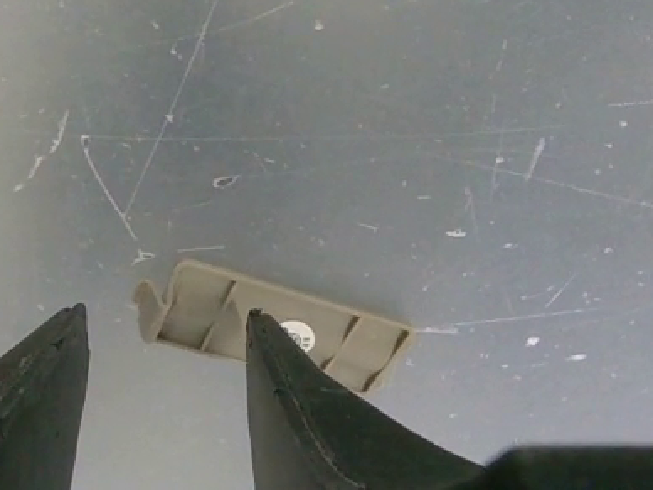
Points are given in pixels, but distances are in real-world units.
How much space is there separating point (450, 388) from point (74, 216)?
0.327ft

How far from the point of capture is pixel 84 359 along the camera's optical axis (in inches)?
5.45

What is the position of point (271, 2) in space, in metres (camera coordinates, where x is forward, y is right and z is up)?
(0.121, -0.009, 0.040)

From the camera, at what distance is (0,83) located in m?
0.122

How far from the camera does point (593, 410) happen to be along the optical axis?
0.197 metres

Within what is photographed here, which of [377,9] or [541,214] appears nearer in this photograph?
[377,9]

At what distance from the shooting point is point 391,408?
0.618 ft

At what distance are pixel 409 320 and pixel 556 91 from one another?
0.192ft

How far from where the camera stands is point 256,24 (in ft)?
0.405

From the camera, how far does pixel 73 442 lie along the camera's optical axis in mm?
126

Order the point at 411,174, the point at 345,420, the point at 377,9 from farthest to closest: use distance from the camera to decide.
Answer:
the point at 411,174, the point at 377,9, the point at 345,420

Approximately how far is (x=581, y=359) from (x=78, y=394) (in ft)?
0.388

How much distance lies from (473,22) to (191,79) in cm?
4.9

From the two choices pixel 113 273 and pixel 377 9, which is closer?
pixel 377 9

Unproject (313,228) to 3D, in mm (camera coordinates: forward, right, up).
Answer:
(151, -3, 3)

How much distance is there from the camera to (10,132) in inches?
5.02

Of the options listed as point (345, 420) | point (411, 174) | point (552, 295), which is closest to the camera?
point (345, 420)

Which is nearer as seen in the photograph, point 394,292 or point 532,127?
point 532,127

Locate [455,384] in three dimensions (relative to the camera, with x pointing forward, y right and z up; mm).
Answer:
(185, 30, -34)

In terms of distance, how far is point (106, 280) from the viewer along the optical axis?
0.152 metres

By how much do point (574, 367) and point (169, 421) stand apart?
9.9cm

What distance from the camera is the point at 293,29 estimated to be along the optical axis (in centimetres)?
12.5

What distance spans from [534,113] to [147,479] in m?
0.134
